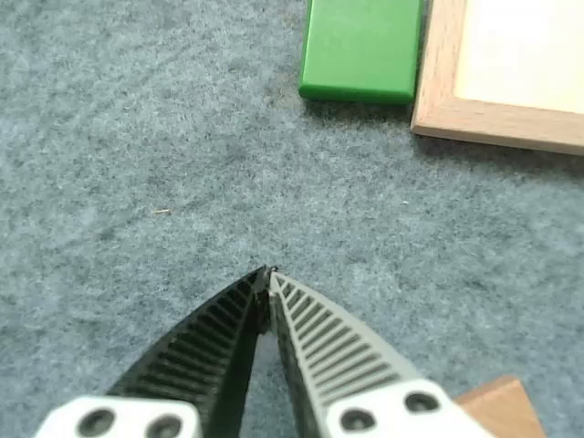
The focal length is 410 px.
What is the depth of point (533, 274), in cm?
12.4
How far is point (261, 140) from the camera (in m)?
0.136
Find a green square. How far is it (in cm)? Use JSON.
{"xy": [362, 47], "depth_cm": 12.5}
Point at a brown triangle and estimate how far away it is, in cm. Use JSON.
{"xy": [497, 405], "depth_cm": 11.3}
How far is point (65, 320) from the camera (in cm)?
13.9
